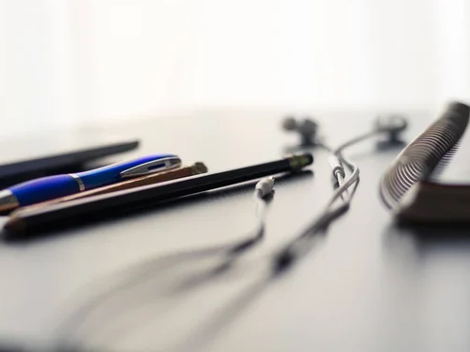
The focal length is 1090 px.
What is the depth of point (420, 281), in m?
0.463
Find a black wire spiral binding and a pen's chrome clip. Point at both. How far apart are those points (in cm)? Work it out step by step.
Black wire spiral binding: at (425, 153), depth ≈ 59.2 cm
Pen's chrome clip: at (153, 167), depth ≈ 62.6 cm
Difference in the image plane ≈ 15.0 cm
Depth difference = 62.6 - 59.2 = 3.4 cm
Straight-line distance = sqrt(difference in the image plane^2 + depth difference^2) = sqrt(15.0^2 + 3.4^2) = 15.4 cm
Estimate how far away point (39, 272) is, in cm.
47.9
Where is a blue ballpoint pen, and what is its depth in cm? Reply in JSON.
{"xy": [74, 183], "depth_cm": 58.1}
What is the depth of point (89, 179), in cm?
59.3
